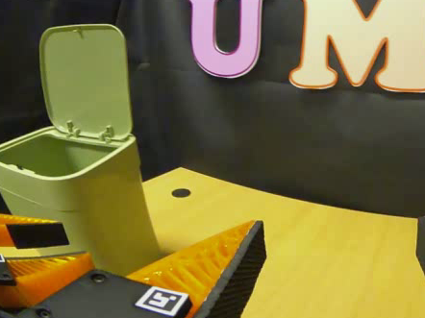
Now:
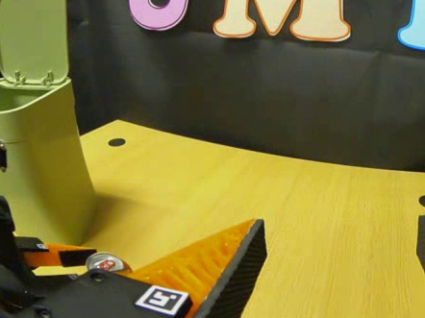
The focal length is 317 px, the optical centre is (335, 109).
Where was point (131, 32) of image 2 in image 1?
[197, 78]
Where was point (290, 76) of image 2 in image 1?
[376, 130]
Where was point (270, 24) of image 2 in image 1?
[353, 74]
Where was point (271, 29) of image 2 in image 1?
[354, 80]
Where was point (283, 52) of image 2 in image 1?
[367, 104]
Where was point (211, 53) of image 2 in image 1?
[287, 104]
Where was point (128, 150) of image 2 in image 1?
[194, 202]
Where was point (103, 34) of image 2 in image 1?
[165, 80]
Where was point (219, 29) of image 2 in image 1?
[296, 79]
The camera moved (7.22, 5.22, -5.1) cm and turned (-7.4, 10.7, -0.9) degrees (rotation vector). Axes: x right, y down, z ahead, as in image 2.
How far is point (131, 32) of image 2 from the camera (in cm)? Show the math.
Match in image 1: (197, 78)
Lens distortion: too large to triangulate
Depth ≈ 78.8 cm
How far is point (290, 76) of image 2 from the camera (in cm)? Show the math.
Match in image 1: (376, 130)
Lens distortion: too large to triangulate
Depth ≈ 75.6 cm
